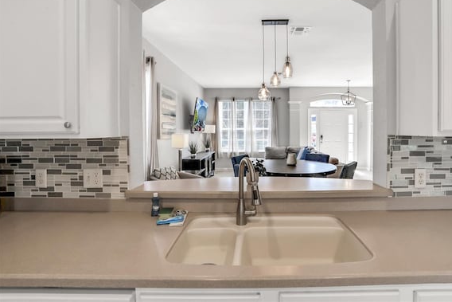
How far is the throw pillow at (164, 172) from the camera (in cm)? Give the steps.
Edges: (150, 175), (178, 173)
Physical span ≈ 38.2 cm
Span in pixels = √((178 − 150)² + (175 − 173)²) = 28 px
Focal length ≈ 260 px
Distance = focal length × physical span / span in pixels = 260 × 38.2 / 28 = 354.7 cm
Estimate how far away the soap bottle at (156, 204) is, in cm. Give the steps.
Edges: (156, 192), (155, 216)
Physical span ≈ 13.0 cm
Span in pixels = √((156 − 155)² + (216 − 192)²) = 24 px
Distance = focal length × physical span / span in pixels = 260 × 13.0 / 24 = 140.8 cm
